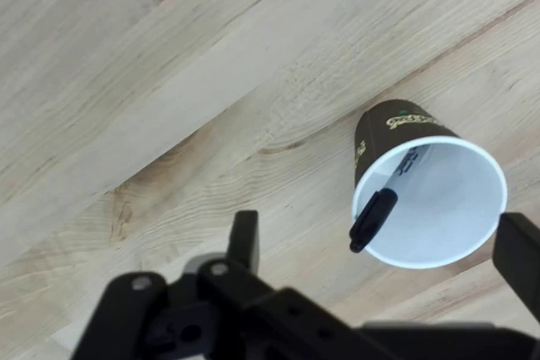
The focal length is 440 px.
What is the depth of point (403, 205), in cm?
32.4
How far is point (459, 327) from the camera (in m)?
0.096
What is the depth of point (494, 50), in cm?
31.6
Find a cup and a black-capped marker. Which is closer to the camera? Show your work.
Cup: pixel (389, 123), depth ≈ 28.4 cm
Black-capped marker: pixel (374, 219), depth ≈ 25.6 cm
Compare the depths: 25.6 < 28.4
Closer to the camera: black-capped marker
